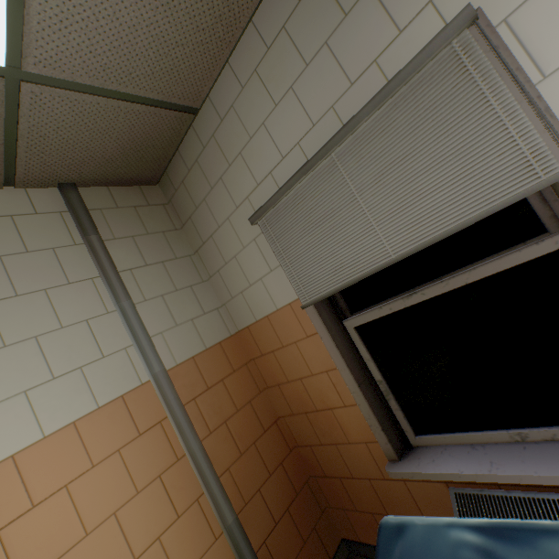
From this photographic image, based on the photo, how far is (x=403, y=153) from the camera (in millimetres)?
1243

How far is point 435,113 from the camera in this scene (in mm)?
1140

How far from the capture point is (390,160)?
1283 mm

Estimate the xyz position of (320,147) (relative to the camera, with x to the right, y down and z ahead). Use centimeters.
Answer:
(22, -69, 154)

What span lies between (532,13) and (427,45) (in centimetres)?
31

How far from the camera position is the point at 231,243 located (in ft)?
7.08

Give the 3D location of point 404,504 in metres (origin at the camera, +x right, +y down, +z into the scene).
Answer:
(0.77, 1.38, 1.81)

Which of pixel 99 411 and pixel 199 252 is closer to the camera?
pixel 99 411

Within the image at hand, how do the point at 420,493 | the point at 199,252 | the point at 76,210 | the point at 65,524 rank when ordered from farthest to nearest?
the point at 199,252
the point at 76,210
the point at 420,493
the point at 65,524

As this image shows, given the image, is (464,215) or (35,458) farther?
(35,458)

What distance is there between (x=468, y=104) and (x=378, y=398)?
5.13 ft

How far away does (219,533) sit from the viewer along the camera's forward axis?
5.69ft

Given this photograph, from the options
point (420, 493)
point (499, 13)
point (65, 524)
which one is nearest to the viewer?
point (499, 13)

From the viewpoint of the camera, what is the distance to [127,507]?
1.52 meters

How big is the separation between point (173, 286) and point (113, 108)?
3.87 ft

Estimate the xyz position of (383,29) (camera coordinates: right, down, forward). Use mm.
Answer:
(439, -1054, 1237)

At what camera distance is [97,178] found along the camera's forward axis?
6.83 feet

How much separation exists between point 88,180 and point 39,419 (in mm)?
1529

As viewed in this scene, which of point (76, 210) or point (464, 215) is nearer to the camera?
point (464, 215)

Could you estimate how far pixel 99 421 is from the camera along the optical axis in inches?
62.7

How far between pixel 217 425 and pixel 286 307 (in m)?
0.93

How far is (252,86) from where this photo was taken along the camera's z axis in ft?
5.57

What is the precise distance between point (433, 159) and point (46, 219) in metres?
2.20
